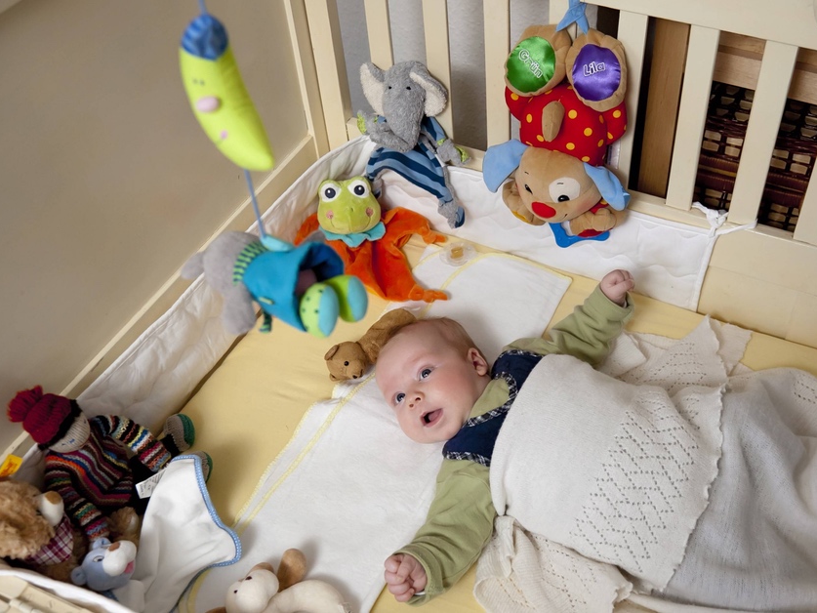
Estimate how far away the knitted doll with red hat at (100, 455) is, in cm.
120.8
